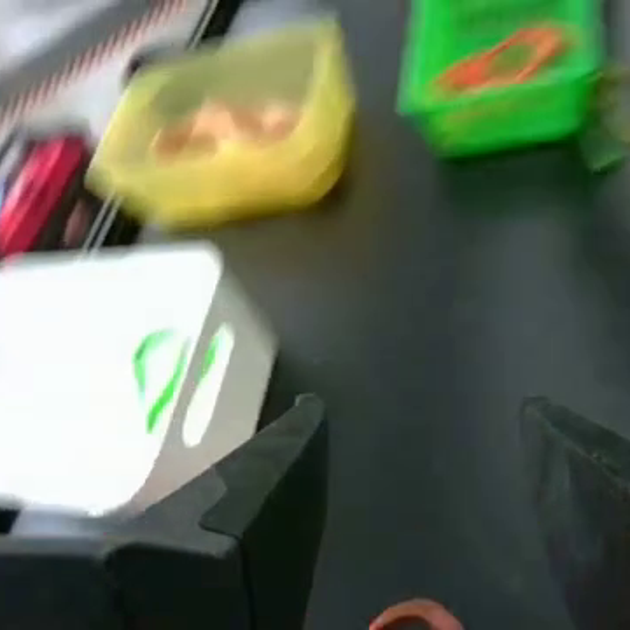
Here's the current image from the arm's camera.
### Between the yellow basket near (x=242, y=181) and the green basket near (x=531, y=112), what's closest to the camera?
The green basket.

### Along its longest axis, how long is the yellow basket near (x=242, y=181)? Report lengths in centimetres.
20.3 centimetres.

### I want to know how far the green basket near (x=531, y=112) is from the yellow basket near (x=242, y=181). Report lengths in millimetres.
202 millimetres.

